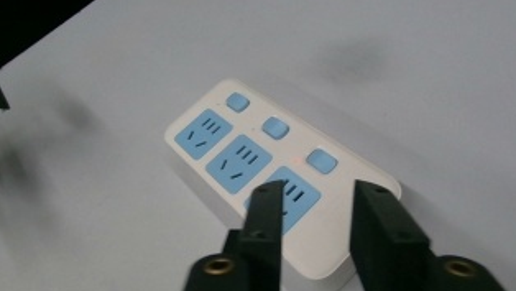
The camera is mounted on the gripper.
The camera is 19.8 centimetres above the table.
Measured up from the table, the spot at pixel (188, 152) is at 3.0 centimetres.
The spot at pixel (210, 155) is 2.9 centimetres above the table.
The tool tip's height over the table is 10.0 centimetres.
